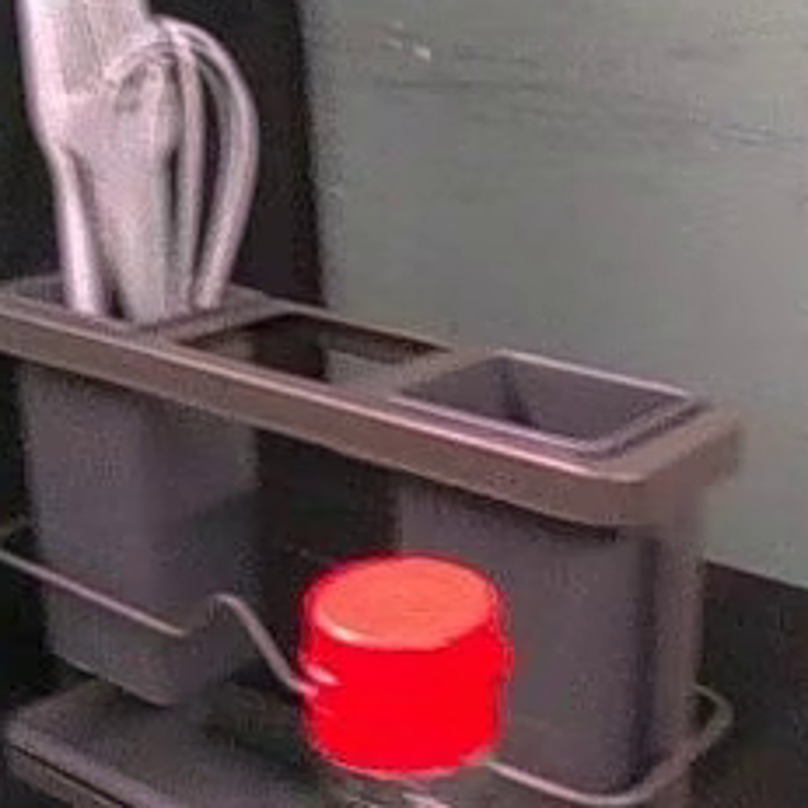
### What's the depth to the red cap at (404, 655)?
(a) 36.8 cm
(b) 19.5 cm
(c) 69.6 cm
b

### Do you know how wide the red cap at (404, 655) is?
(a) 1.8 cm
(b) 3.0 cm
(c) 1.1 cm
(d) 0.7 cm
b

